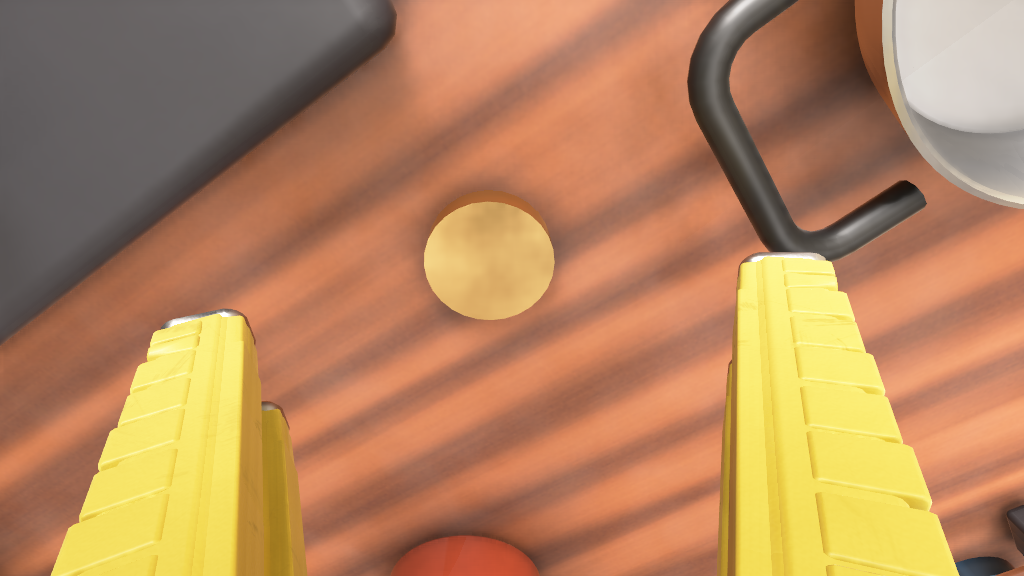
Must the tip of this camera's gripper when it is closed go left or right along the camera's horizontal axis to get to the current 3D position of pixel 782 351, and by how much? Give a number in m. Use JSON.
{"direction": "right", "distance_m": 0.052}

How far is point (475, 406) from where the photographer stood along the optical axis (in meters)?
0.226

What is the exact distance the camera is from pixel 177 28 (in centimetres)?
13.9

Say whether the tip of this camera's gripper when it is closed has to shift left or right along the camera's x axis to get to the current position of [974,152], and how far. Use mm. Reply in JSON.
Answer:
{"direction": "right", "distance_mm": 131}

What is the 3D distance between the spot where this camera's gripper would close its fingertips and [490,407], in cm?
8.7

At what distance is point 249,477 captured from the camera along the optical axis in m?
0.091

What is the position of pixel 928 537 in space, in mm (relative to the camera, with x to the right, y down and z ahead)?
(48, 29, 62)

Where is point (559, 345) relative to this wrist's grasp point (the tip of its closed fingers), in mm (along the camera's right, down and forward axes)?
(22, 6, 67)

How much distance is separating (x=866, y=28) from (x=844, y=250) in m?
0.057

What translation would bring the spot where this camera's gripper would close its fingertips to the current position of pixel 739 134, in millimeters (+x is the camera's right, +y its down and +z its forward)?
(60, -55, -11)

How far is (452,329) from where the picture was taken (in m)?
0.208

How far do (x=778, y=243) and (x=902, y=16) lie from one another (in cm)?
6.6

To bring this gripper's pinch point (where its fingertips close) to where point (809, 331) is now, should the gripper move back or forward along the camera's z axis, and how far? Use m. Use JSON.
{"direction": "back", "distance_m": 0.046}

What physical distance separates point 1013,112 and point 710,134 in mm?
96

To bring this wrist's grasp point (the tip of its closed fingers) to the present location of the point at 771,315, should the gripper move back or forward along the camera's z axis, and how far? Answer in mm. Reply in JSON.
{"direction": "back", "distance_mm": 39}

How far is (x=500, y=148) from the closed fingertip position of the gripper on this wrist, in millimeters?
69

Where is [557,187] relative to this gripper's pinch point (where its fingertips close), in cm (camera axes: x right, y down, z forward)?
(1.9, -5.1, 3.7)

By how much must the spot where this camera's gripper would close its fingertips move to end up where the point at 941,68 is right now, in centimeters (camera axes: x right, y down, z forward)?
(12.2, -7.7, 0.2)

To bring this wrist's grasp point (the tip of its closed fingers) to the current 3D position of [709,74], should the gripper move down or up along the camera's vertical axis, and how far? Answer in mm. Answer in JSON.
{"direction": "up", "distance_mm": 67}

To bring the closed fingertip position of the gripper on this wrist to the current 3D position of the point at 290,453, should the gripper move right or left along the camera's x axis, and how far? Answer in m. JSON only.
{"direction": "left", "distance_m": 0.055}
